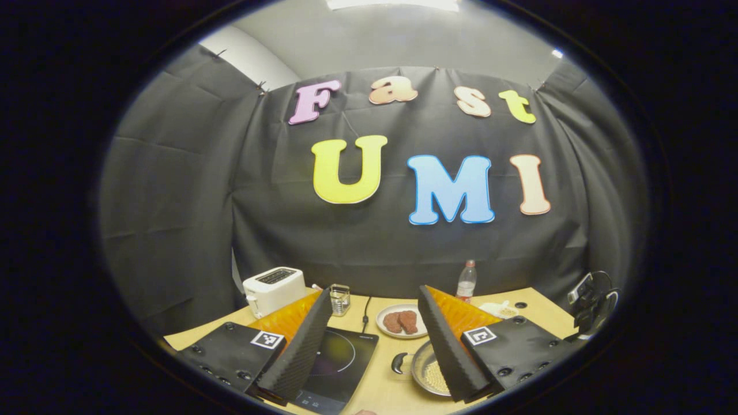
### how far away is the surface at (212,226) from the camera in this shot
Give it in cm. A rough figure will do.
Around 69 cm

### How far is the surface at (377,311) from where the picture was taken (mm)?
Around 609 mm

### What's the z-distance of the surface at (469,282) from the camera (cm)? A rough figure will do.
Around 52 cm

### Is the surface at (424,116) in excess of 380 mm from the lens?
Yes

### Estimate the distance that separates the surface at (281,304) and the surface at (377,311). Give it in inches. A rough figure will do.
Around 14 in

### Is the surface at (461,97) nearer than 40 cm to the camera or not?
No

